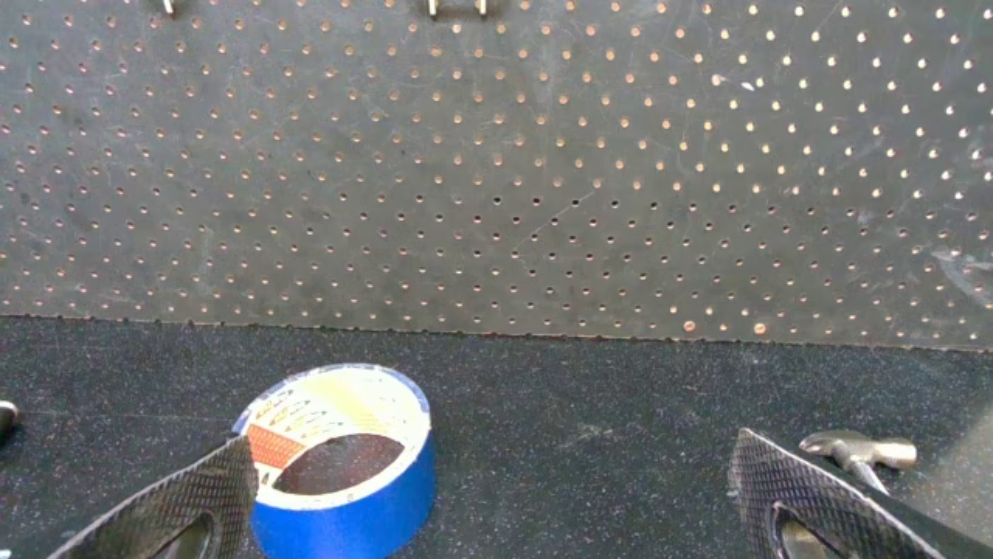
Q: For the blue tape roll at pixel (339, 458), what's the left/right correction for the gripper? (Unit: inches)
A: 3.5 in to the left
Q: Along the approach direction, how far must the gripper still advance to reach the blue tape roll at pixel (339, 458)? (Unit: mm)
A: 128 mm
